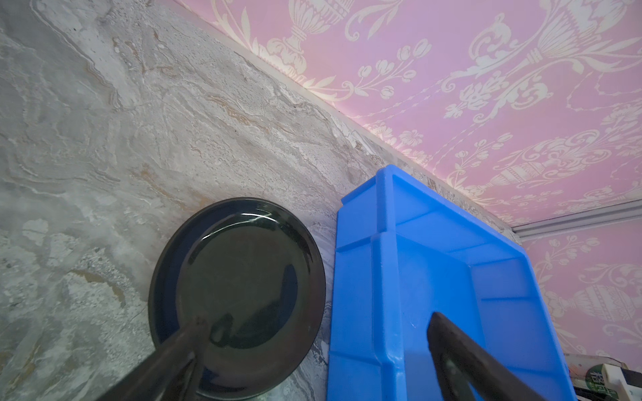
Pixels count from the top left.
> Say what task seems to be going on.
The gripper may be about to move the plate into or out of the blue bin, though the photo doesn't make it certain.
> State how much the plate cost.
Can't tell from the photo.
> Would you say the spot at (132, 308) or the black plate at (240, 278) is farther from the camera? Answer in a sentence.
From the camera's viewpoint, the farther of the spot at (132, 308) and the black plate at (240, 278) is the black plate at (240, 278).
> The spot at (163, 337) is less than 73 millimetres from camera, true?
no
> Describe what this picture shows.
A dark round plate sits beside an empty-looking blue plastic bin on a grey marbled surface, with a pink floral-patterned wall behind and dark gripper fingers at the bottom edge.
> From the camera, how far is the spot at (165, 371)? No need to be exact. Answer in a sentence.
The camera's distance to the spot at (165, 371) comes out to 69 millimetres.
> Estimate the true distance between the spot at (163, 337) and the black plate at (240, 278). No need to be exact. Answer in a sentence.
The vector from the spot at (163, 337) to the black plate at (240, 278) has a length of 66 millimetres.
